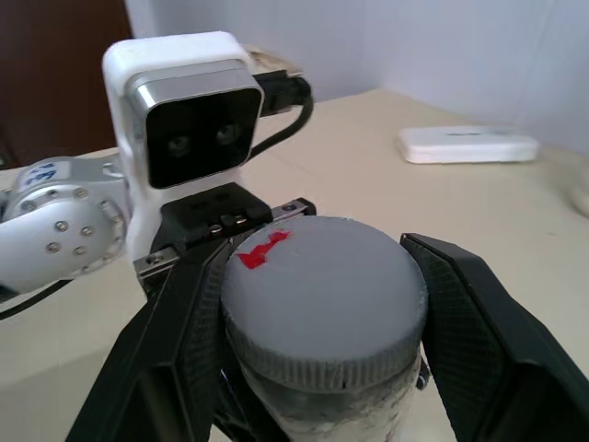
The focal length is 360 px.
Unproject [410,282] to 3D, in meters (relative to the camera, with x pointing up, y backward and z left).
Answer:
(-0.014, -0.083, -0.028)

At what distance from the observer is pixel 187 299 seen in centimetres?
7.0

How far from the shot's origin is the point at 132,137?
0.124 m

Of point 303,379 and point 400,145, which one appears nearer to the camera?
point 303,379

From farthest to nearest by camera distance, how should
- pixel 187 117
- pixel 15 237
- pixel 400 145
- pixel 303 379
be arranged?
1. pixel 400 145
2. pixel 15 237
3. pixel 187 117
4. pixel 303 379

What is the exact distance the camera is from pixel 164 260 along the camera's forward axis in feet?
0.453

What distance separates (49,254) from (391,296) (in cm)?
18.9

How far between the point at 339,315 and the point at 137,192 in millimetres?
110

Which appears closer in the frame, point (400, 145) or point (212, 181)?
point (212, 181)

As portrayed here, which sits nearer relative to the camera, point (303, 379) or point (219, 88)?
point (303, 379)

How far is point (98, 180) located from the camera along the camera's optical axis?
0.198 metres

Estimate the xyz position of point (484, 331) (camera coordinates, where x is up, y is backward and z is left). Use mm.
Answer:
(-19, -61, -33)

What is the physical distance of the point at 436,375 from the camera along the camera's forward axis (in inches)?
3.09

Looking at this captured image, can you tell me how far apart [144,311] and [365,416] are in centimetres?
5.2

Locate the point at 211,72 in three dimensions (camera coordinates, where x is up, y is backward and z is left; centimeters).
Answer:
(4.9, -12.1, 2.5)

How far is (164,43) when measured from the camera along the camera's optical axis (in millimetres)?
119

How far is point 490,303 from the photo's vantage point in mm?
64

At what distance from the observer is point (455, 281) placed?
0.236ft

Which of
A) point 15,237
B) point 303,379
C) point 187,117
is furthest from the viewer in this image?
point 15,237

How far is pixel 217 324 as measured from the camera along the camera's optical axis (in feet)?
0.260

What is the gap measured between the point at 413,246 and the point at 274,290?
3.9 cm

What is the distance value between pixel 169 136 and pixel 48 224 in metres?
0.115
